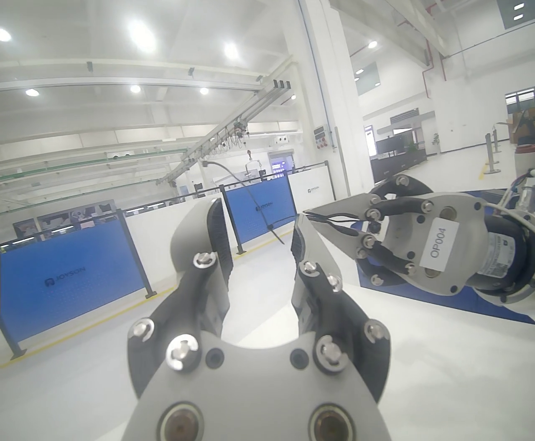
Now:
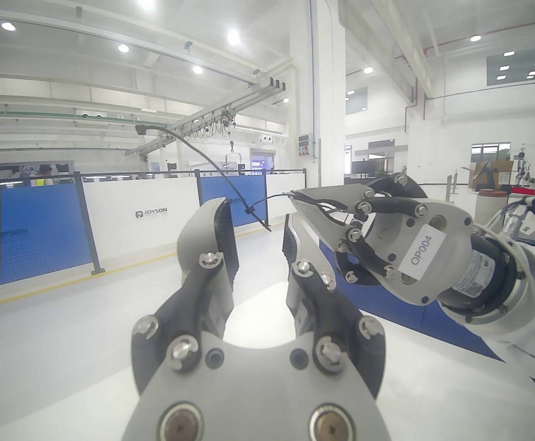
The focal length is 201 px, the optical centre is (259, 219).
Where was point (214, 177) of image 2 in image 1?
[238, 189]
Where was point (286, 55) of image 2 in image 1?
[285, 53]
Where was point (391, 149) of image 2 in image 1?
[416, 119]
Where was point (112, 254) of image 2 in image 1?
[160, 277]
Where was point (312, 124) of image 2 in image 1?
[324, 114]
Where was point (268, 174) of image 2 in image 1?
[290, 174]
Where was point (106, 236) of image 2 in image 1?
[153, 261]
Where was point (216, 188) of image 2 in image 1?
[242, 198]
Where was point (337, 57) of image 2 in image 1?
[336, 41]
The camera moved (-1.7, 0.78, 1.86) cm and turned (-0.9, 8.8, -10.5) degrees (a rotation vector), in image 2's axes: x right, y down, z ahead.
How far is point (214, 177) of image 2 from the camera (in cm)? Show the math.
In image 1: (238, 189)
Lens distortion: small
Without the rotation = (238, 189) rotated by (0.9, -8.8, 10.5) degrees = (212, 179)
Parallax in x = 212 - 214 = -2 px, too small to triangulate
Estimated depth ≈ 324.1 cm
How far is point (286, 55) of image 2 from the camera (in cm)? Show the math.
In image 1: (285, 53)
Lens distortion: too large to triangulate
Estimated depth ≈ 458.9 cm
